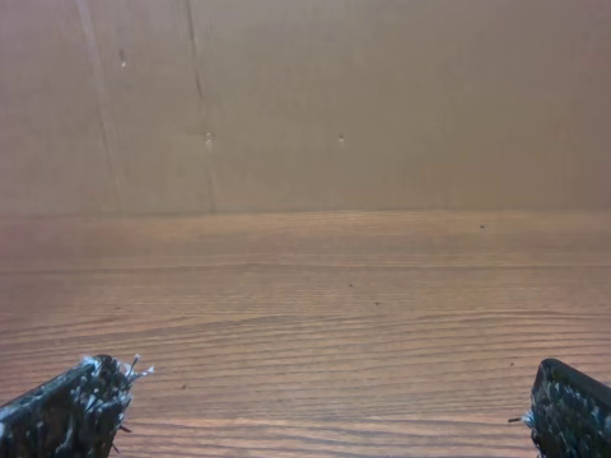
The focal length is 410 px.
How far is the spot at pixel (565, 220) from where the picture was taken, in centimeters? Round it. Maybe 57 cm.
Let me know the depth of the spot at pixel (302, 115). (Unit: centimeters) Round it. The camera is 58 cm from the spot at pixel (302, 115).
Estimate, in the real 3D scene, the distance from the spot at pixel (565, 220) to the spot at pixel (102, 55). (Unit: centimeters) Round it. About 68 cm, straight-line.
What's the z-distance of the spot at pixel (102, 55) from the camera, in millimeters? It's about 568 mm away.
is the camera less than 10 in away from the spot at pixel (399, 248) nope
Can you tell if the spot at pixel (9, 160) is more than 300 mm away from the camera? yep
